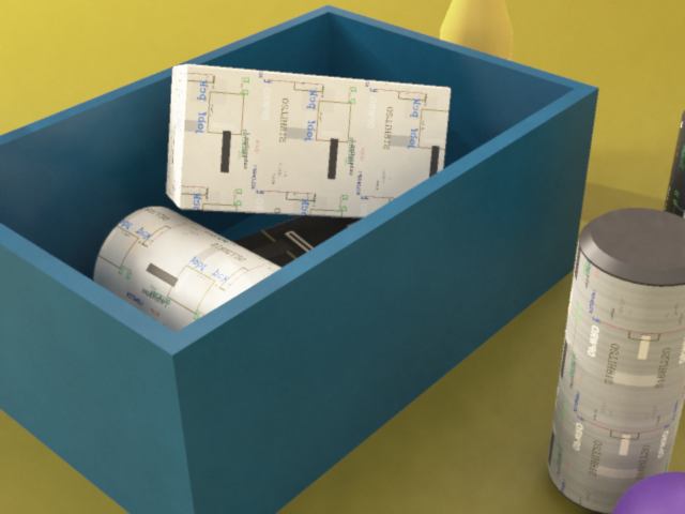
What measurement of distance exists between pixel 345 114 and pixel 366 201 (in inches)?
1.84

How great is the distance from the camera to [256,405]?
0.413m

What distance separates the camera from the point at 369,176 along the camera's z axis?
20.56 inches

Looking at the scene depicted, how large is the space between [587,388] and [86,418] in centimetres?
21.7

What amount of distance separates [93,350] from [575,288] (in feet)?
0.646

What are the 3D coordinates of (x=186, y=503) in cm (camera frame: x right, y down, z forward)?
(-6.3, 10.0, 41.0)

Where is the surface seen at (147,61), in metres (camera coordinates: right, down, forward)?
(-0.172, -0.172, 0.887)

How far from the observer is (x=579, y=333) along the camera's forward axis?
41.1cm

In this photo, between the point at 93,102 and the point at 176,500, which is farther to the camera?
the point at 93,102

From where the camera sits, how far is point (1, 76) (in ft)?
2.834

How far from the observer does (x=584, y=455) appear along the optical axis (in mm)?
436

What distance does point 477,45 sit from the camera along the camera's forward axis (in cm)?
63.8

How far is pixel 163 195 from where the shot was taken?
0.596 meters

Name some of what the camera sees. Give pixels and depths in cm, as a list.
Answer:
- can [621, 358]: 40.0 cm
- box [299, 141]: 50.9 cm

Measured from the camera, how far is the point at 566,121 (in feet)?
1.743

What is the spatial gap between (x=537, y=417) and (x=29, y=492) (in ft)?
0.816

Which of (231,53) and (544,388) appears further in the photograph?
(231,53)

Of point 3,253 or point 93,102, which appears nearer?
point 3,253
